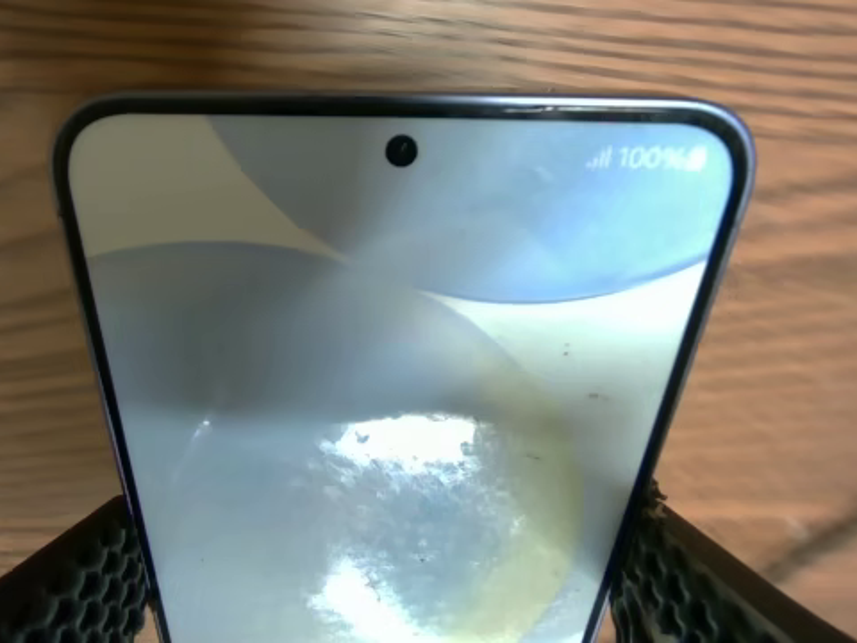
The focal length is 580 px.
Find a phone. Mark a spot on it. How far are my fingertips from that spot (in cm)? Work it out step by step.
Where the fingertips would meet: at (351, 528), depth ≈ 9.5 cm
Phone: at (397, 277), depth ≈ 6.7 cm
Forward = object depth − fingertip depth = 6.7 − 9.5 = -2.8 cm
Right of the fingertips ≈ 0.6 cm
Down from the fingertips ≈ -3.9 cm
Straight-line distance = √(forward² + right² + down²) = √((-2.8)² + 0.6² + (-3.9)²) = 4.8 cm
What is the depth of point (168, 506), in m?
0.083
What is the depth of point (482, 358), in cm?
7.1
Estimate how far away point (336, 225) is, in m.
0.064
